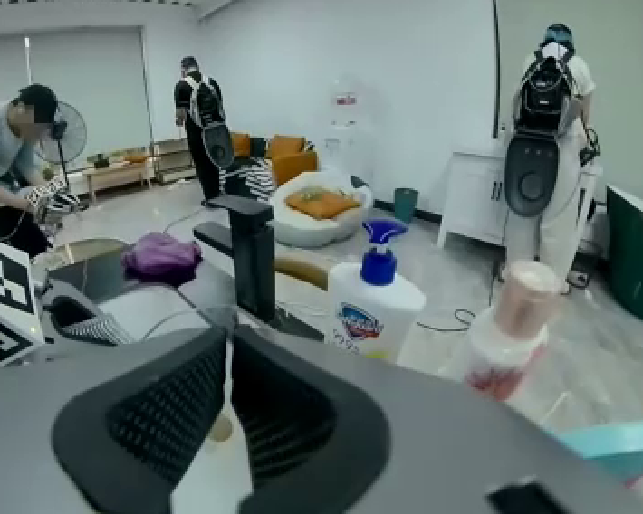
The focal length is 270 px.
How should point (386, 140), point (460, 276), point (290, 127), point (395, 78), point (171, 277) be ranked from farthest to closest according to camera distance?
1. point (290, 127)
2. point (386, 140)
3. point (395, 78)
4. point (460, 276)
5. point (171, 277)

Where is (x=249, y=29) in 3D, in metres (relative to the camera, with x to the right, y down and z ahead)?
(-0.762, -2.917, 2.704)

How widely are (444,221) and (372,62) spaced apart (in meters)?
1.584

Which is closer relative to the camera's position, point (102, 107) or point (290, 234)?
point (290, 234)

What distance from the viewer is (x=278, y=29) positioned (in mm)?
2530

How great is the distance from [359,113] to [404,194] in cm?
86.5

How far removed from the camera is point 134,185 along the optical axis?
135.12 inches

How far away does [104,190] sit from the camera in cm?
315.4

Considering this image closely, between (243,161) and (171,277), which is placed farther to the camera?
(243,161)

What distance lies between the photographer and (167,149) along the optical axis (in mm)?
3611

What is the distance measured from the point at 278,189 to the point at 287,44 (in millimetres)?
1789

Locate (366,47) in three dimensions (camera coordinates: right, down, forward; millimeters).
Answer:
(553, -1923, 2213)

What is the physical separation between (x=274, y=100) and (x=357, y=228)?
198.9 centimetres

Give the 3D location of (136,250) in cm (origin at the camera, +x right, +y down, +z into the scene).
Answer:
(-36.3, 0.0, 46.8)

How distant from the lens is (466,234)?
208.9cm

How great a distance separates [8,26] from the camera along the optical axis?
43.46 inches

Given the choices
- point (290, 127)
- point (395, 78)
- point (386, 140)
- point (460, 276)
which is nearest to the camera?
point (460, 276)

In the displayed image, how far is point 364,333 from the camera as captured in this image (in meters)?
0.269

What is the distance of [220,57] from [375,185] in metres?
2.927

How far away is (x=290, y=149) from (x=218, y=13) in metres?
2.433

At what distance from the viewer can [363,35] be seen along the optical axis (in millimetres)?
2165

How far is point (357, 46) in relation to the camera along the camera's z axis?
7.340ft
